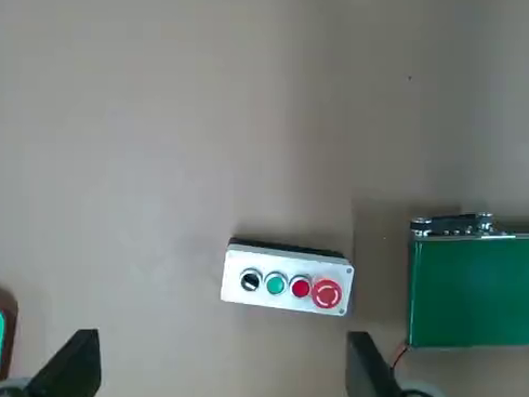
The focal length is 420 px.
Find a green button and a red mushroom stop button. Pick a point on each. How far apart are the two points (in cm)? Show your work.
Green button: at (276, 282), depth ≈ 54.7 cm
Red mushroom stop button: at (327, 293), depth ≈ 53.9 cm
Offset in the image plane ≈ 6.6 cm
Depth offset = 54.7 − 53.9 = 0.8 cm
Distance = √(offset in the image plane² + depth offset²) = √(6.6² + 0.8²) = 6.6 cm
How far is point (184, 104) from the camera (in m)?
0.58
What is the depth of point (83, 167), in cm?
59.7
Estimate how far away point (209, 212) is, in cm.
60.8
